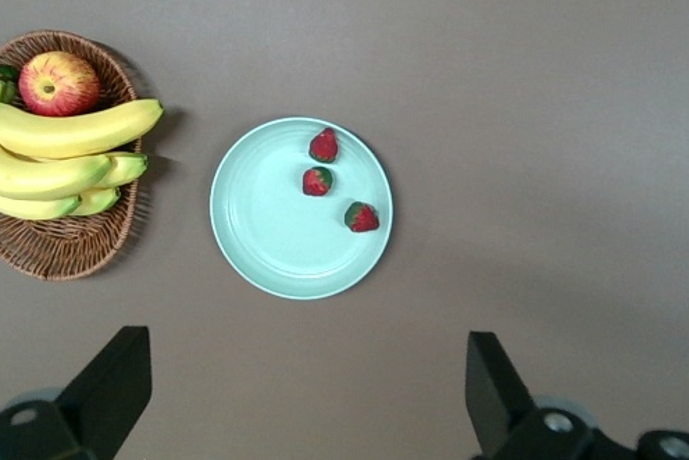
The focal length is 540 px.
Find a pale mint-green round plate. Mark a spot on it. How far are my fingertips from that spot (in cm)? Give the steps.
Where the fingertips would meet: at (309, 362), depth: about 16.4 cm
Pale mint-green round plate: at (271, 236), depth: about 60.8 cm
Forward = object depth - fingertip depth = 60.8 - 16.4 = 44.4 cm
Right of the fingertips: about -7.1 cm
Down from the fingertips: about 2.6 cm
Straight-line distance = sqrt(forward^2 + right^2 + down^2) = sqrt(44.4^2 + (-7.1)^2 + 2.6^2) = 45.0 cm
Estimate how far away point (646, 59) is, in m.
0.551
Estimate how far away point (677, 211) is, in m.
0.563
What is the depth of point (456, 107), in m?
0.577
